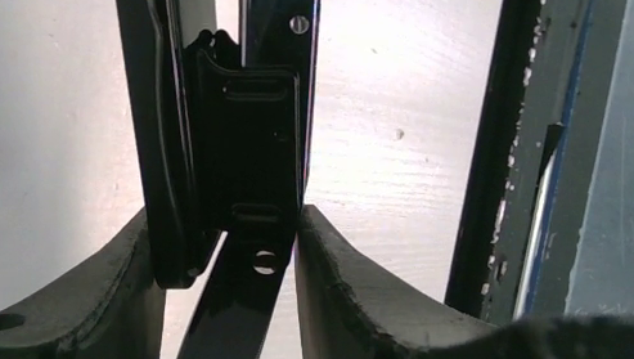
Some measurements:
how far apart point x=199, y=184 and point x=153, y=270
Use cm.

2.0 cm

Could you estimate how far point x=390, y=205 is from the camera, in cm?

28.6 cm

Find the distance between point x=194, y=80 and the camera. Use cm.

10.5 cm

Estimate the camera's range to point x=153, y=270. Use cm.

10.9 cm

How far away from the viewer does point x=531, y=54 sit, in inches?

14.0 in

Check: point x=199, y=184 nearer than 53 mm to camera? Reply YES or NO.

NO

